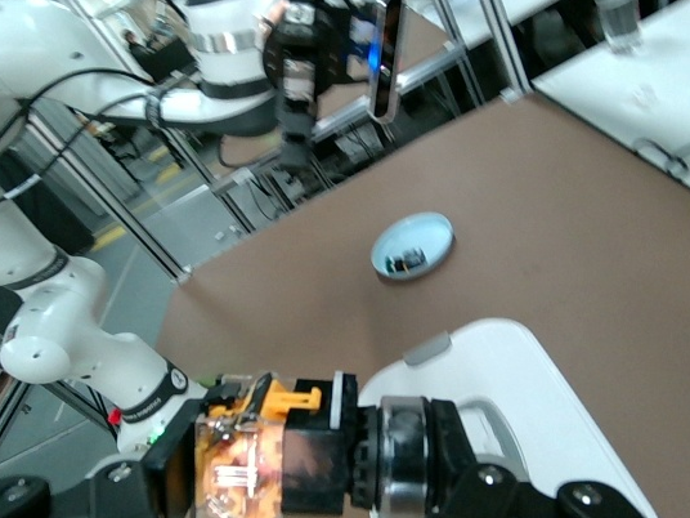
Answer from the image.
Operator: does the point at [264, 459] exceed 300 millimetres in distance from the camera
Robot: no
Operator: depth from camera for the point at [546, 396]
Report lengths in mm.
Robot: Estimated at 513 millimetres.
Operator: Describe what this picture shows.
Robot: A camera on a robot looks over a brown work table in a lab, with white robot arms and a metal frame nearby.
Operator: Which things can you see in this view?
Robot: There is a brown table with a light blue dish holding a small dark item, a white plastic object, white robot arms and metal framing.
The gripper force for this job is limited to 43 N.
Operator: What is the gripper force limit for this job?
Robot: 43 N
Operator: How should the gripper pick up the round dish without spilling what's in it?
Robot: Grip the rim gently and keep it level.
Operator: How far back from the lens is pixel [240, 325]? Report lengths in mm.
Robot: Maybe 1198 millimetres.
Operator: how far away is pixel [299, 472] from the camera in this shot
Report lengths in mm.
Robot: Maybe 135 millimetres.
